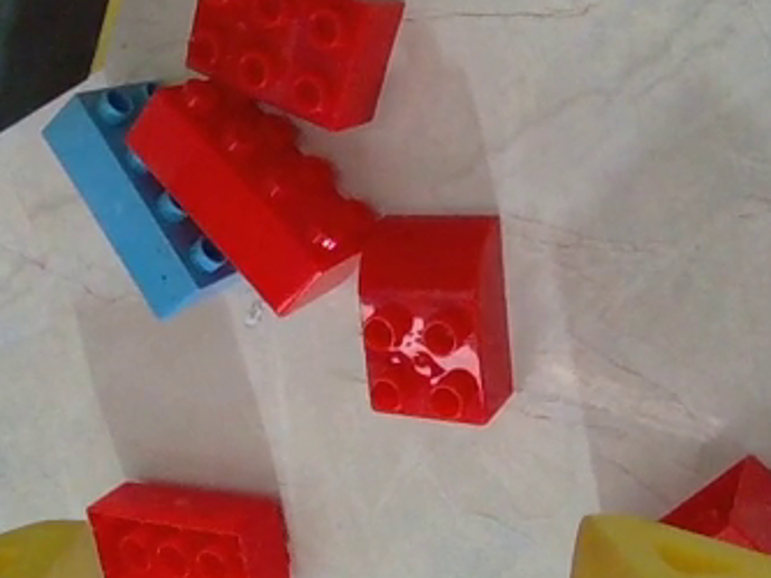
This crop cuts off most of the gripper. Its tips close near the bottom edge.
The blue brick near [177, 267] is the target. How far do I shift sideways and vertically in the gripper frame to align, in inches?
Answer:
Move 1.5 in left and 1.7 in down.
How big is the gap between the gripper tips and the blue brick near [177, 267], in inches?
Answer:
Approximately 6.1 in.
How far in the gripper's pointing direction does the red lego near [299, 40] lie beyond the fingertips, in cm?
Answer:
14.6 cm from the fingertips.
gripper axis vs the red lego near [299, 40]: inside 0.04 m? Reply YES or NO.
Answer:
YES
